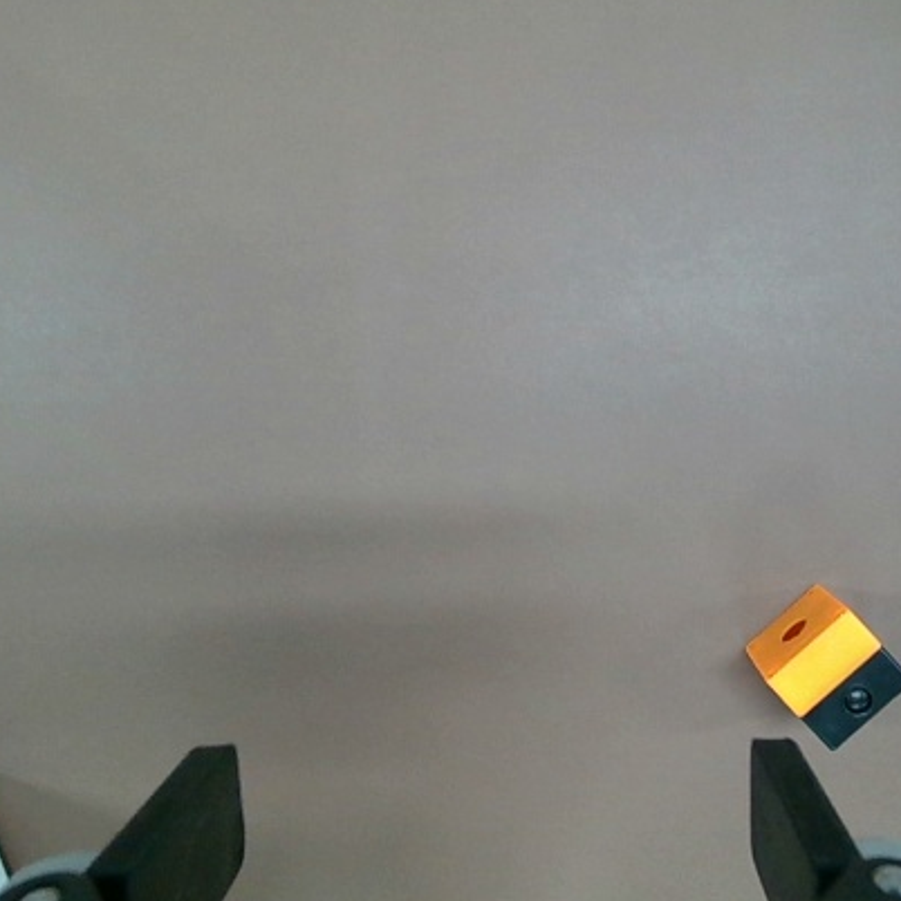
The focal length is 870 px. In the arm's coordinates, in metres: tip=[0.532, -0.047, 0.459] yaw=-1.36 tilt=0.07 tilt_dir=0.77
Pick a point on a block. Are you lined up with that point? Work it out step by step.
Block: pixel (821, 660)
Where the gripper would land: (559, 487)
Gap right in the picture ≈ 0.170 m
Gap up in the picture ≈ -0.106 m
Picture right, in the arm's axes = (cos(yaw), sin(yaw)) = (cos(-1.36), sin(-1.36)) = (0.209, -0.978)
Picture up, in the arm's axes = (-sin(yaw), cos(yaw)) = (0.978, 0.209)
Move = gap right × picture right + gap up × picture up = 0.170 × (0.209, -0.978) + (-0.106) × (0.978, 0.209) = (-0.068, -0.188) m
Target = tip + move = (0.532, -0.047) + (-0.068, -0.188) = (0.464, -0.235) m
Distance to move = √((-0.068)² + (-0.188)²) = 0.200 m
Lined up (within 0.02 m)? 0.200 ≥ 0.02, so no
